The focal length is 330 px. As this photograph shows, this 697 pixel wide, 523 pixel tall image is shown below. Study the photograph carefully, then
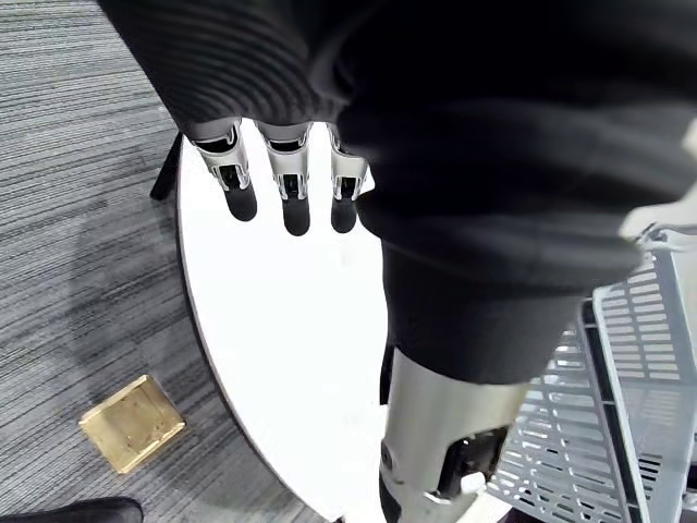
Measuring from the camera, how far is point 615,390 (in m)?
0.272

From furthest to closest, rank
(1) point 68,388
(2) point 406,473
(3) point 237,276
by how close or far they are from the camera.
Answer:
(1) point 68,388 → (3) point 237,276 → (2) point 406,473

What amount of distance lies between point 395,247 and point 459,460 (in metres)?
0.052

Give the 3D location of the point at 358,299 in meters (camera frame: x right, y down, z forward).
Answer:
(0.002, 0.028, 0.339)

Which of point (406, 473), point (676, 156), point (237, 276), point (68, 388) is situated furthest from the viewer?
point (68, 388)

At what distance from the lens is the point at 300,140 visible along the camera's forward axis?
138mm

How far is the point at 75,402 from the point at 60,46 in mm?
587

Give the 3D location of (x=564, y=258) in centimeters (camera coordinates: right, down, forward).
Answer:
(3.5, -0.2, 5.5)

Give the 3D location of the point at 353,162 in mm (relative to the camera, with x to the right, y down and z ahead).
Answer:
(-2, -47, 141)

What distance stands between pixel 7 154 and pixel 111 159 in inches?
5.24

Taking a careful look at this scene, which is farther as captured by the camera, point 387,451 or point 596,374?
point 596,374

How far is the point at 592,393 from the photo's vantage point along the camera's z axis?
0.287 m

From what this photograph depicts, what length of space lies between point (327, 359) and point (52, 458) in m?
0.472

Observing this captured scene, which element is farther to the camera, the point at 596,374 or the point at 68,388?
the point at 68,388

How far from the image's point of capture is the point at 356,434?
0.306 m

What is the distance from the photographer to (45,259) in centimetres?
49.3

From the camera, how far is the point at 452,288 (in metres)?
0.063

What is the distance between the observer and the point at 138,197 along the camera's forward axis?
0.580 m

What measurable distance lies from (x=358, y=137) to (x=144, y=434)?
0.644 m

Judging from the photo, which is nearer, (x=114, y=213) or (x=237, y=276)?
(x=237, y=276)

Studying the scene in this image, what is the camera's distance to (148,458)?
52.6cm

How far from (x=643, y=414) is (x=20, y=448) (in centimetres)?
85.7

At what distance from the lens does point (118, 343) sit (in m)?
0.528
